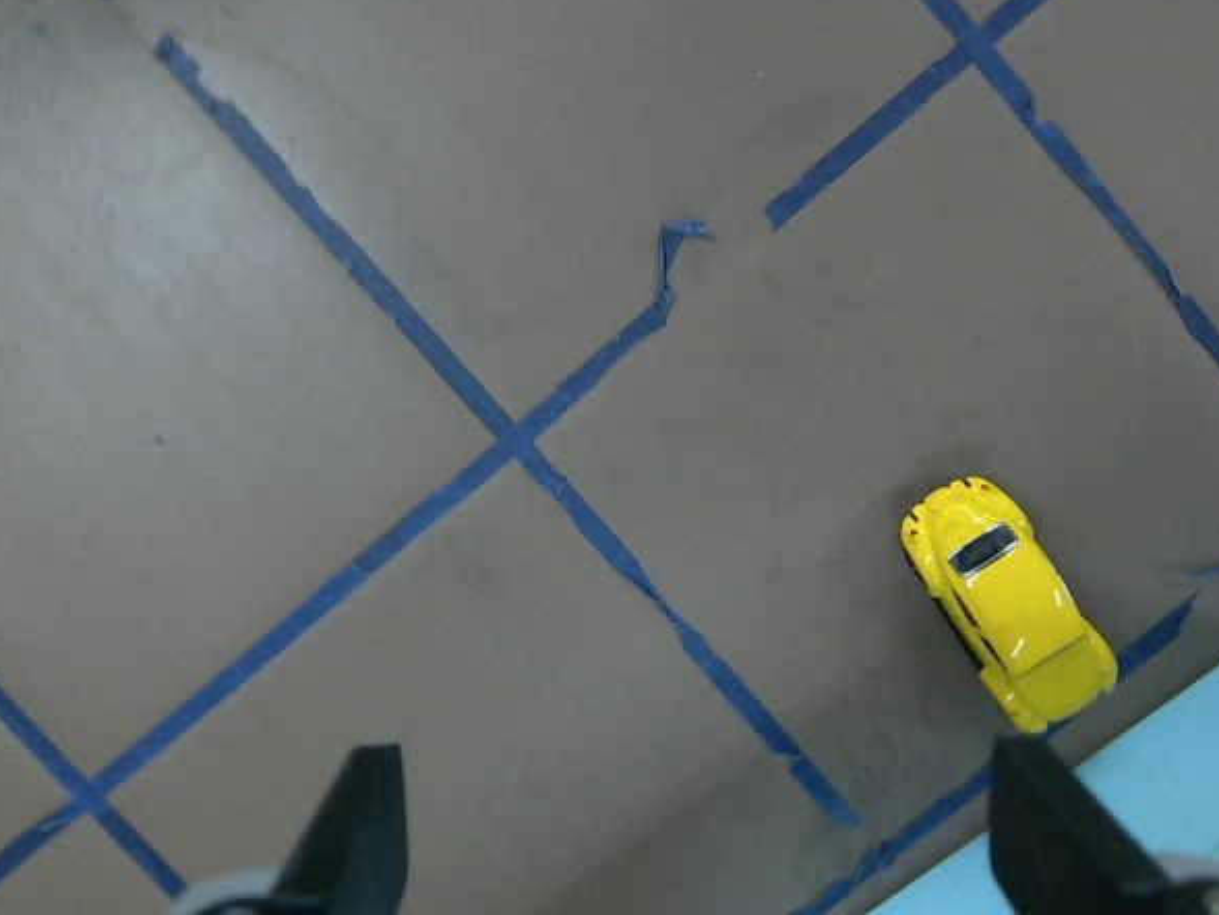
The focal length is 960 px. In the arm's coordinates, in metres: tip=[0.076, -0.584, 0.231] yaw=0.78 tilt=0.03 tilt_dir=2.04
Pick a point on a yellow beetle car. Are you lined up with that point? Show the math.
Yellow beetle car: at (977, 557)
Where the gripper would land: (647, 524)
Offset right in the picture ≈ 0.124 m
Offset up in the picture ≈ -0.009 m
Picture right, in the arm's axes = (cos(yaw), sin(yaw)) = (cos(0.78), sin(0.78)) = (0.711, 0.703)
Picture up, in the arm's axes = (-sin(yaw), cos(yaw)) = (-0.703, 0.711)
Move = offset right · picture right + offset up · picture up = 0.124 · (0.711, 0.703) + (-0.009) · (-0.703, 0.711) = (0.094, 0.081) m
Goal = tip + move = (0.076, -0.584) + (0.094, 0.081) = (0.170, -0.503) m
Length of the move = √(0.094² + 0.081²) = 0.124 m
Lined up (within 0.02 m)? 0.124 ≥ 0.02, so no
